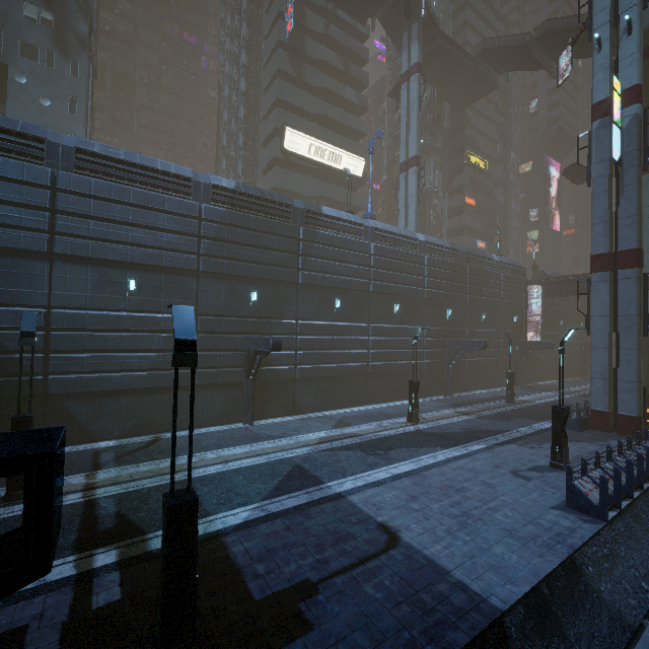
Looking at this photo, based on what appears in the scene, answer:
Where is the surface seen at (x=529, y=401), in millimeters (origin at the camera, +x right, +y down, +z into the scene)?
(17007, 6341, 26875)

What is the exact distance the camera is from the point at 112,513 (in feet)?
29.9

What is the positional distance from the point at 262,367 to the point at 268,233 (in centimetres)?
800

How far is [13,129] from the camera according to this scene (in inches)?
534

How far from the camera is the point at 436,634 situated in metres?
5.68

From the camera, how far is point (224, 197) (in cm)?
1856

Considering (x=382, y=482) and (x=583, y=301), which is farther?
(x=583, y=301)

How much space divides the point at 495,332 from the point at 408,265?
45.7 feet

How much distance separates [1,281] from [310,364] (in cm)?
1518

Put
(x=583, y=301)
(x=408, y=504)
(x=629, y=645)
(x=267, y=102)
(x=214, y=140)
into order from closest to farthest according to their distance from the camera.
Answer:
(x=629, y=645) < (x=408, y=504) < (x=267, y=102) < (x=583, y=301) < (x=214, y=140)

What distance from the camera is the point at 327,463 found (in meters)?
12.9

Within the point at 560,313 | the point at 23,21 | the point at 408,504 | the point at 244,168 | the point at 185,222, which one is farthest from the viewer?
the point at 560,313

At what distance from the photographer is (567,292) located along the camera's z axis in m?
35.8

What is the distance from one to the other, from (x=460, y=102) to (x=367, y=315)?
4014 cm

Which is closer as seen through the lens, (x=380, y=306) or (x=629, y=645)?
(x=629, y=645)

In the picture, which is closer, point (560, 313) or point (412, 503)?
point (412, 503)

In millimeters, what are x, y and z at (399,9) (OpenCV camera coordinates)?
(7716, -32596, 33594)

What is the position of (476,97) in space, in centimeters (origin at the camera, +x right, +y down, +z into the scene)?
(2059, -3077, 4406)

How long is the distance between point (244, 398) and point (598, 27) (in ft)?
98.5

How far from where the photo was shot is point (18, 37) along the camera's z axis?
2386cm

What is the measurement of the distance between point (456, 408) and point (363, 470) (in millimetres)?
13757

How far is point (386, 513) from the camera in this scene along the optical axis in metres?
9.47

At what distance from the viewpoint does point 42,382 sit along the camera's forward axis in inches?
536
